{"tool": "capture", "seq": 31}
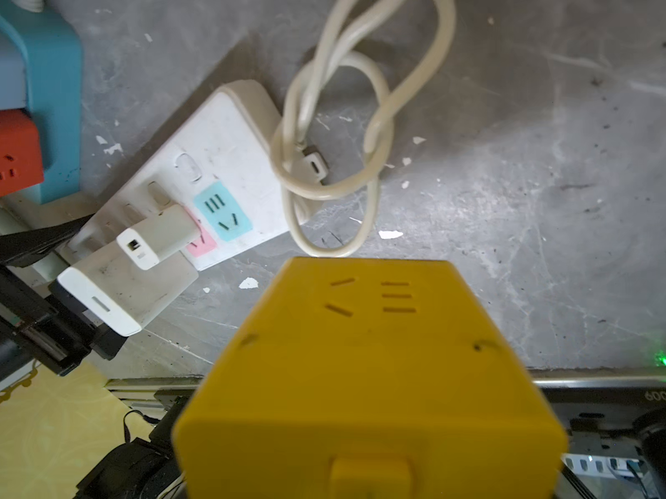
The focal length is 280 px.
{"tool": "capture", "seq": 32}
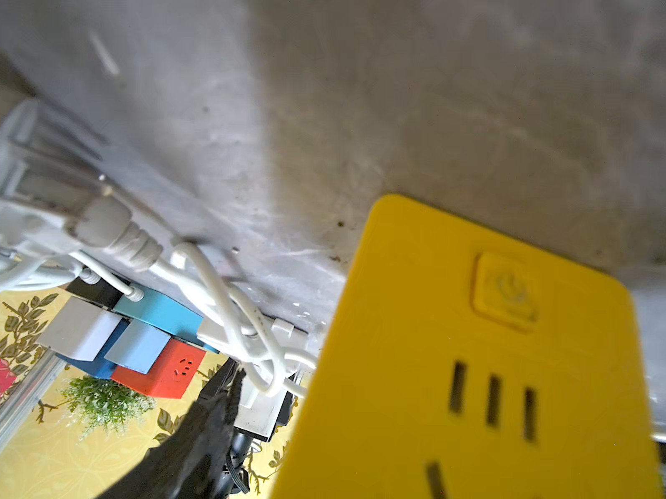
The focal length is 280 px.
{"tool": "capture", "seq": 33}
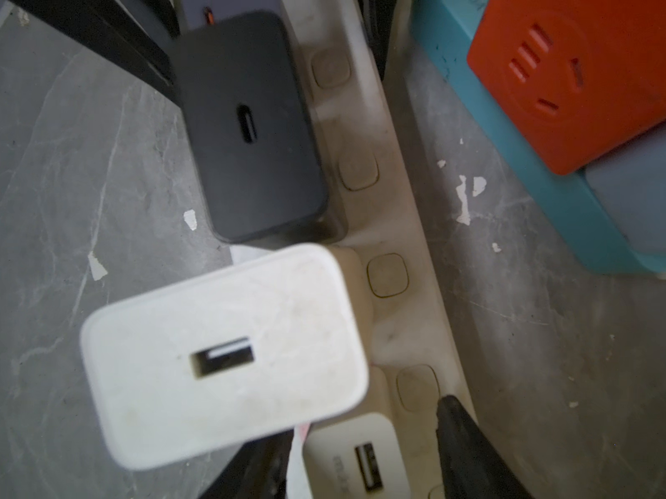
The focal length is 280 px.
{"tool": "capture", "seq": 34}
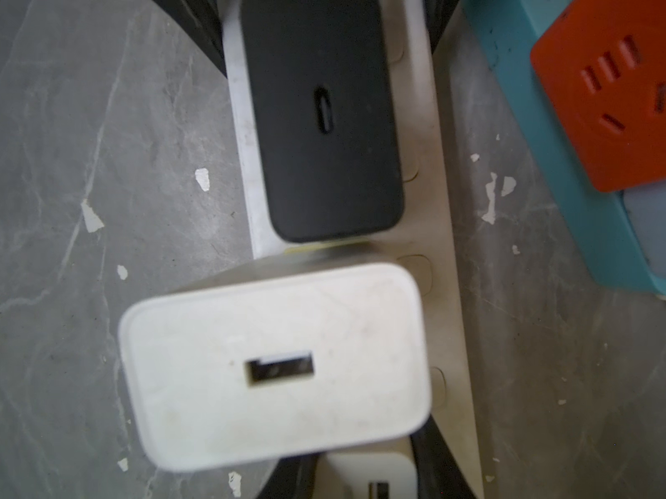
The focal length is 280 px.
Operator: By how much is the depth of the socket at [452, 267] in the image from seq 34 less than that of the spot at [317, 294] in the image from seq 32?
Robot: 3.6 centimetres
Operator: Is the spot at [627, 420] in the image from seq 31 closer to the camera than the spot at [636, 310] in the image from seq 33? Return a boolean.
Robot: False
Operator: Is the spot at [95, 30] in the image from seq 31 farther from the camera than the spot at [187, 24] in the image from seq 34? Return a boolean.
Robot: True
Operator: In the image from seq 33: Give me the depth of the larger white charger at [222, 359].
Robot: ~5.7 centimetres
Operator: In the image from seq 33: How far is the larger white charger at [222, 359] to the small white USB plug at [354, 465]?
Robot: ~4.6 centimetres
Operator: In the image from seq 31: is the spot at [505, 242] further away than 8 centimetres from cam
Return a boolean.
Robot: True
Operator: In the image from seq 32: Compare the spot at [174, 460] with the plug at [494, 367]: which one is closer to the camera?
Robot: The plug at [494, 367]
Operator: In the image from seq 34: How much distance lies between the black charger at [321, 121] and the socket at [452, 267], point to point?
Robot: ~7.4 centimetres
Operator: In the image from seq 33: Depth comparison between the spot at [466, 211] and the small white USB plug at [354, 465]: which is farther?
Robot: The spot at [466, 211]
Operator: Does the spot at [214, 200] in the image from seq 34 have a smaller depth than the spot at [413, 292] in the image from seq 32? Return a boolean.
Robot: False
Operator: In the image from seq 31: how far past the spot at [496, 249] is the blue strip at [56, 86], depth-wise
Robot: ~4.8 centimetres
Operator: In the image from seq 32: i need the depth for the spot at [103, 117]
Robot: ~8.1 centimetres
